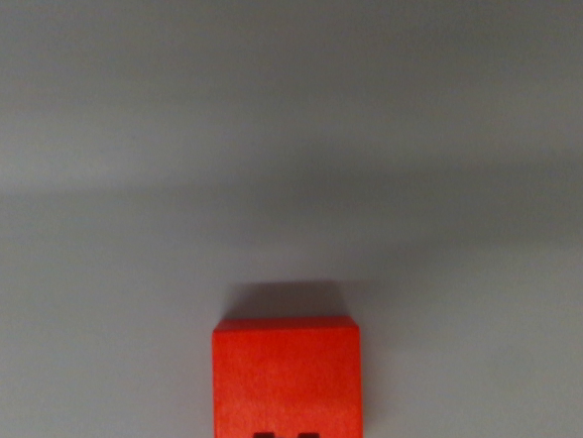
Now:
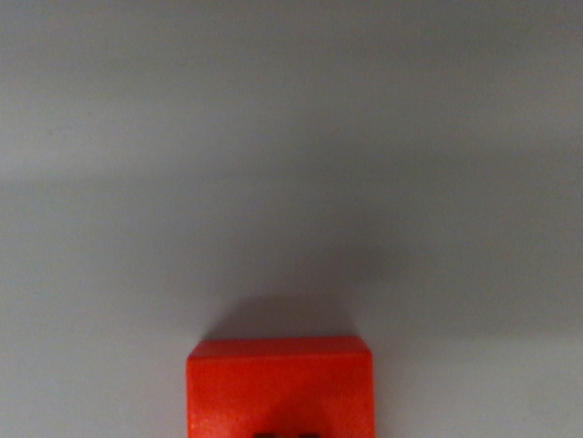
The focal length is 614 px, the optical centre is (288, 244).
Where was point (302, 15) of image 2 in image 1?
[304, 54]
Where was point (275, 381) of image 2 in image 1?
[283, 350]
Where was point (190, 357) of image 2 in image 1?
[214, 331]
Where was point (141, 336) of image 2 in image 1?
[173, 315]
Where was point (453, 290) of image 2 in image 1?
[427, 278]
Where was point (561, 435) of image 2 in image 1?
[515, 397]
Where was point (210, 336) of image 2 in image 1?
[229, 315]
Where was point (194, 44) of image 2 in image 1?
[217, 78]
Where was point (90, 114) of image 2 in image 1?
[132, 135]
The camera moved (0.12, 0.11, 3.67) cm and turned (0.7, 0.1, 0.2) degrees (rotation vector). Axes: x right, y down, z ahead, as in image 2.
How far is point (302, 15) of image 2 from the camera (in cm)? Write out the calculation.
In image 1: (304, 54)
Lens distortion: small
Corrected for the turn = (304, 54) rotated by (-0.7, -0.1, -0.2) degrees = (302, 62)
Disparity in y = 62 − 15 = 47 px
Pixels from centre = 62 − 244 = -182 px
Depth = (focal length × move down − pixels from centre × move ahead) ÷ disparity = (614 × 0.11 − (-182) × 3.67) ÷ 47 = (67.54 − (-667.94)) ÷ 47 = 735.48 ÷ 47 = 15.6 cm
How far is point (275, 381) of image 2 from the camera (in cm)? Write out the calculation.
In image 1: (283, 350)
Lens distortion: small
Corrected for the turn = (283, 350) rotated by (-0.7, -0.1, -0.2) degrees = (282, 358)
Disparity in y = 358 − 381 = -23 px
Pixels from centre = 358 − 244 = 114 px
Depth = (focal length × move down − pixels from centre × move ahead) ÷ disparity = (614 × 0.11 − 114 × 3.67) ÷ (-23) = (67.54 − 418.38) ÷ (-23) = -350.84 ÷ (-23) = 15.3 cm
